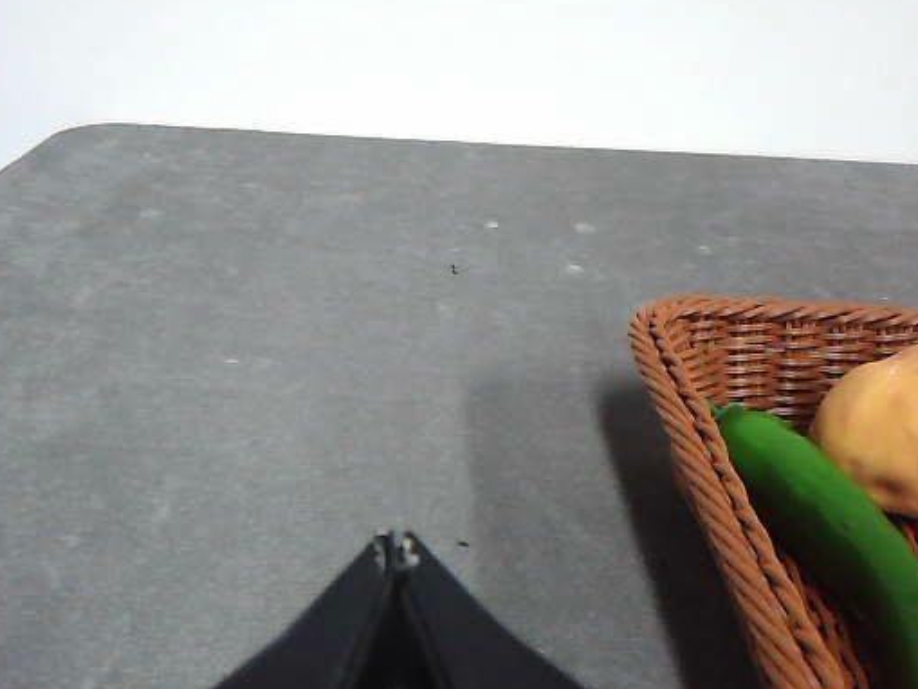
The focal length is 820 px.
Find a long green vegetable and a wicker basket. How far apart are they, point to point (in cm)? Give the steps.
Long green vegetable: pixel (853, 538), depth: about 25.7 cm
Wicker basket: pixel (740, 505), depth: about 23.6 cm
Gap across the image: about 4.6 cm
Depth gap = 25.7 - 23.6 = 2.1 cm
Straight-line distance = sqrt(gap across the image^2 + depth gap^2) = sqrt(4.6^2 + 2.1^2) = 5.1 cm
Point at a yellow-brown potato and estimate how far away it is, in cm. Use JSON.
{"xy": [908, 426], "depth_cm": 28.4}
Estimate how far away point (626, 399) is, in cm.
39.0
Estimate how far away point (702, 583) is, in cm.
29.2
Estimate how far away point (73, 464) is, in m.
0.328
